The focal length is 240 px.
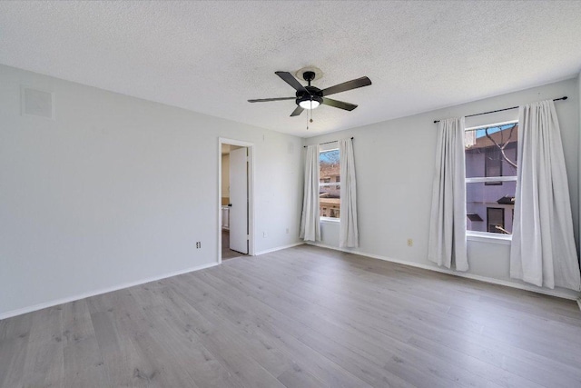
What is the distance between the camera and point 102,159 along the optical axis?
119 inches

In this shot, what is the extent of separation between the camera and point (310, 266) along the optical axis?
160 inches

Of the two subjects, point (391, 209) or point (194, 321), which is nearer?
point (194, 321)

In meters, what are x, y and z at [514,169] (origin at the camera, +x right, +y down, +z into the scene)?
(3.08, -0.34, 3.26)

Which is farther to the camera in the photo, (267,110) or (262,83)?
(267,110)

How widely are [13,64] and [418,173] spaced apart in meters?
5.37

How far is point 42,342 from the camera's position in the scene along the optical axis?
2.04 m

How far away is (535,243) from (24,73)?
6176mm

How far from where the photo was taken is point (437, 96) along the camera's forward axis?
10.9 ft

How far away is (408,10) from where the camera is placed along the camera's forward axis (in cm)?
173

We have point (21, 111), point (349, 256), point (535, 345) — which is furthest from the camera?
point (349, 256)

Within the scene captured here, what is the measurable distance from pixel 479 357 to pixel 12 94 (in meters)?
5.01

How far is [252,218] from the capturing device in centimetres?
478

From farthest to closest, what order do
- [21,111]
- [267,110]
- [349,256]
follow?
1. [349,256]
2. [267,110]
3. [21,111]

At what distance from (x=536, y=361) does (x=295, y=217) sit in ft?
14.1

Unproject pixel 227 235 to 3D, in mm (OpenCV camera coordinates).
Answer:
(-1805, 1195, 6773)

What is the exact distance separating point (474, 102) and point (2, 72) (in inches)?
227

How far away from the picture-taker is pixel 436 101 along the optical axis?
348 cm

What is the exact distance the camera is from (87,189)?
2922mm

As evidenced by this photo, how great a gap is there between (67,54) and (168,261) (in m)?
2.72

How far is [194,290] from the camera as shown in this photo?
311 cm

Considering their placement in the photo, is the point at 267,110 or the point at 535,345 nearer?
the point at 535,345

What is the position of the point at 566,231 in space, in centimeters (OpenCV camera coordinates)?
(321, 43, 276)
